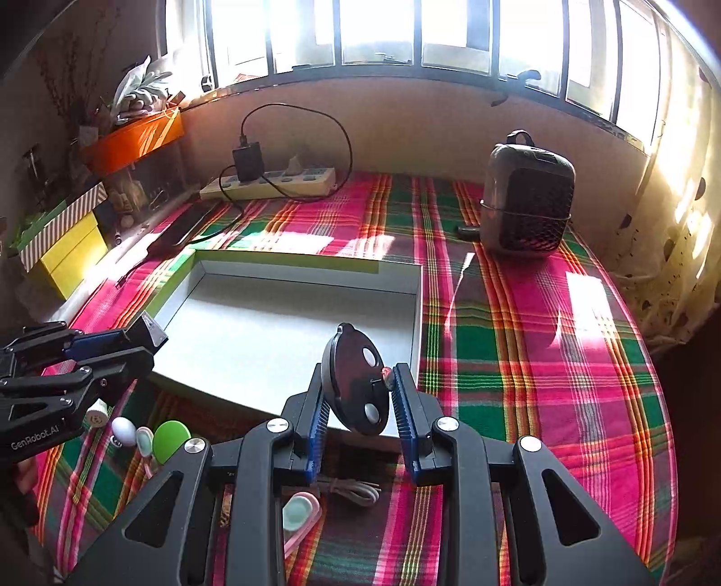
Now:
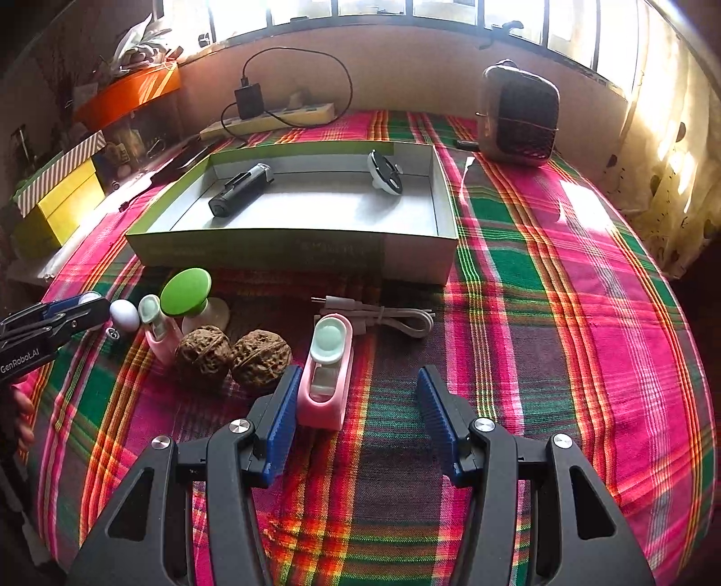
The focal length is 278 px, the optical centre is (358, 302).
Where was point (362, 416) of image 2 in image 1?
[311, 558]
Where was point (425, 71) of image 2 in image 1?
[433, 131]
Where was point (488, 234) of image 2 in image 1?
[463, 382]
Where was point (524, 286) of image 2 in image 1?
hidden
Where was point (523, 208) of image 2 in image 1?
[514, 334]
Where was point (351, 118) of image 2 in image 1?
[351, 189]
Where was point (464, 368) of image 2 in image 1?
[400, 533]
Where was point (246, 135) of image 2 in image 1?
[244, 201]
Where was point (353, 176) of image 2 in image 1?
[337, 291]
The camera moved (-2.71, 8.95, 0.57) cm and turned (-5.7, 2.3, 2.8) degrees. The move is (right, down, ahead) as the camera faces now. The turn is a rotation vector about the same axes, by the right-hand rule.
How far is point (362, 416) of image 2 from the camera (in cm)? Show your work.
In image 1: (311, 558)
Lens distortion: too large to triangulate
Estimated depth ≈ 11.6 cm
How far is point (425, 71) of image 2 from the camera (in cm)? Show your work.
In image 1: (433, 131)
Lens distortion: too large to triangulate
Estimated depth ≈ 38.4 cm
